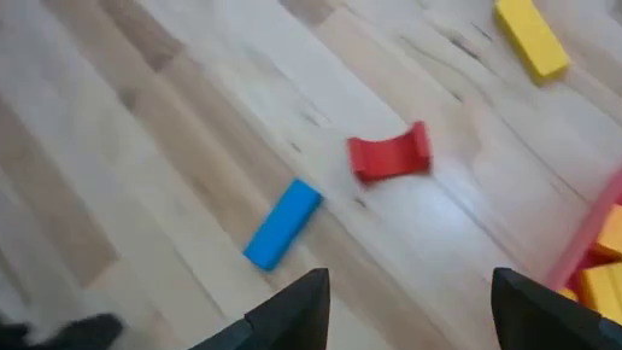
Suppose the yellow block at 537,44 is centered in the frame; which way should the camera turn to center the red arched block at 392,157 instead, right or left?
Left
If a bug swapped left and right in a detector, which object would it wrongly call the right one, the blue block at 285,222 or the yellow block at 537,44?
The blue block
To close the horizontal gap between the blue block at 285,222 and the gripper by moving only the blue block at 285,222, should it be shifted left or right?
Right
